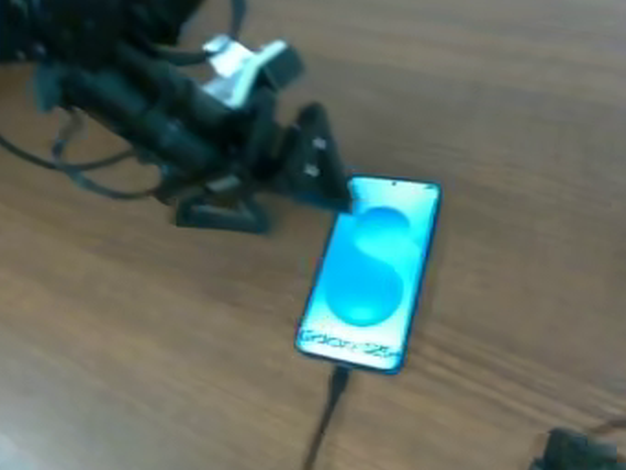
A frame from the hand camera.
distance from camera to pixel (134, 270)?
49.8 centimeters
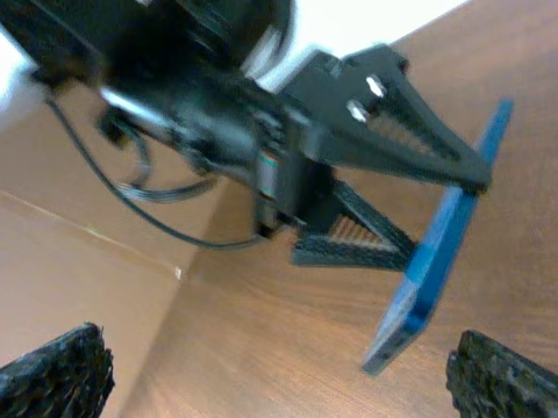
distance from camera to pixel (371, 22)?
55.3 centimeters
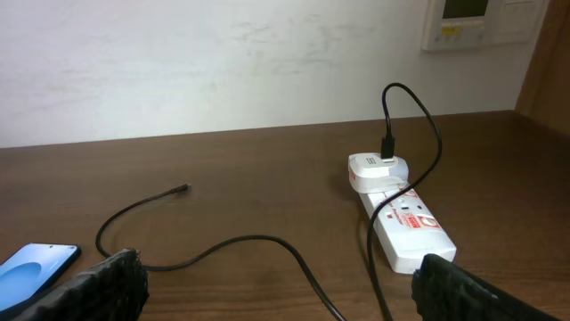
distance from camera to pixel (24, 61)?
53.4 centimeters
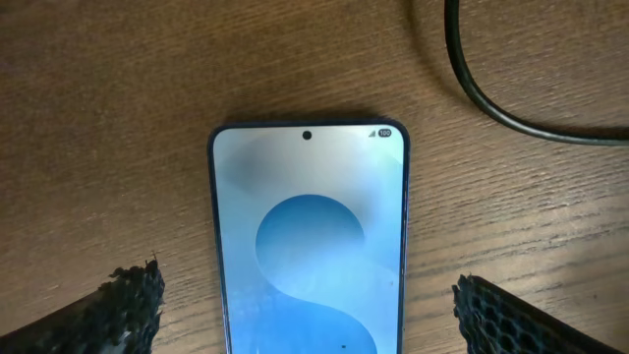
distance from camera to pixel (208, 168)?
13.3 centimeters
